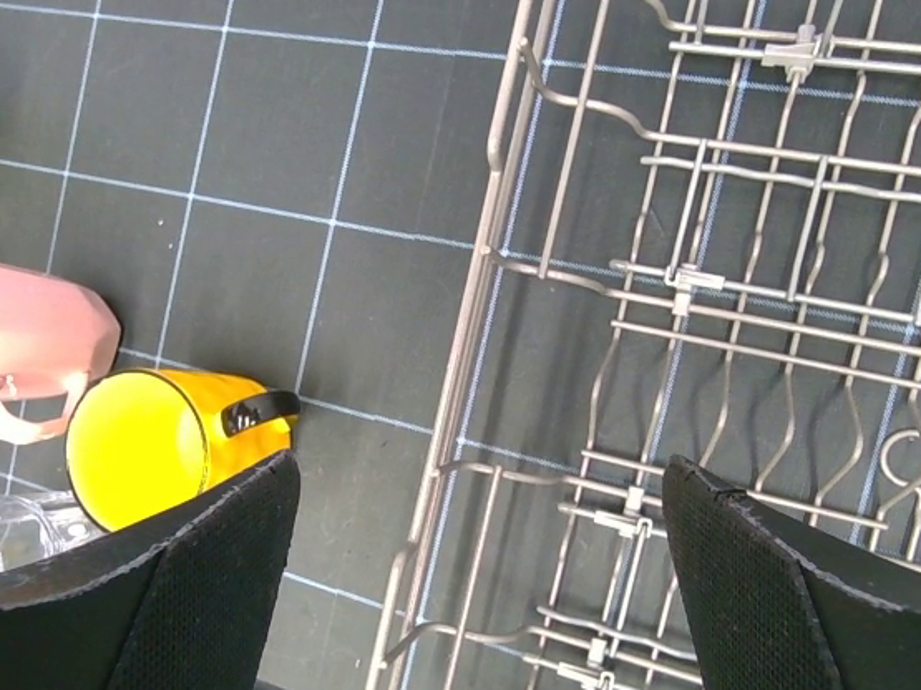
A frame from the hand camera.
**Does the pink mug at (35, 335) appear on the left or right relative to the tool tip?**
Left

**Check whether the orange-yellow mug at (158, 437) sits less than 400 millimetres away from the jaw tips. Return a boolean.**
True

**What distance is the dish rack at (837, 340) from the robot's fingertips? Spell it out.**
Two hundred forty-one millimetres

